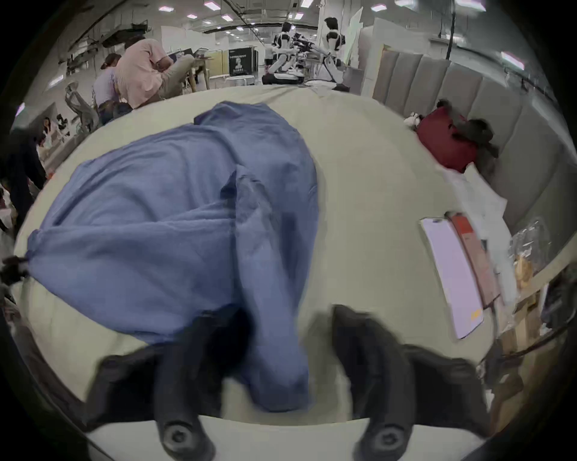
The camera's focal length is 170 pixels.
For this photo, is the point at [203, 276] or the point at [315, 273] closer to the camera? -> The point at [203, 276]
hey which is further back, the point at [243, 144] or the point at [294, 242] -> The point at [243, 144]
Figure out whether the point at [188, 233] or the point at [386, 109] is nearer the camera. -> The point at [188, 233]
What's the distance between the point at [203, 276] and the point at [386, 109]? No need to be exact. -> 87 centimeters
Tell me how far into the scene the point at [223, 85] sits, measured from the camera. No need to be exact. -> 186 centimeters
